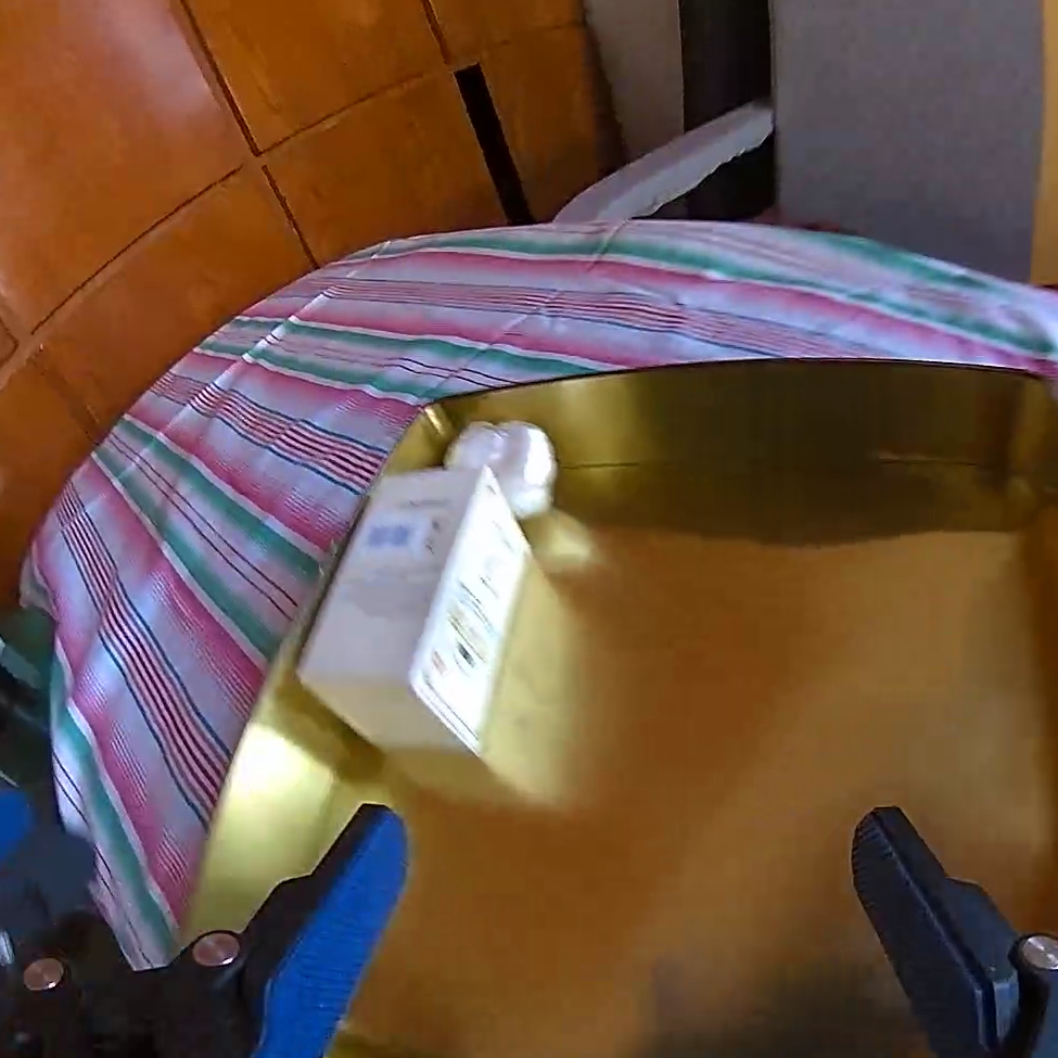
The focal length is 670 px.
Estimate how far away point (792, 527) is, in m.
0.261
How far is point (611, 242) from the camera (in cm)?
44.2
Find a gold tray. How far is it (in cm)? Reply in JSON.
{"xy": [795, 738], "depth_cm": 21.3}
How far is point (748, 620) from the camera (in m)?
0.243
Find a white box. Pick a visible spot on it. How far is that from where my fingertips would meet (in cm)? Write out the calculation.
Where the fingertips would meet: at (633, 813), depth ~ 12.9 cm
White box: at (426, 619), depth ~ 20.9 cm
Ahead = object depth - fingertip depth = 20.9 - 12.9 = 8.0 cm
Right of the fingertips ~ -6.6 cm
Down from the fingertips ~ -4.0 cm
Straight-line distance = sqrt(ahead**2 + right**2 + down**2) = sqrt(8.0**2 + (-6.6)**2 + (-4.0)**2) = 11.1 cm
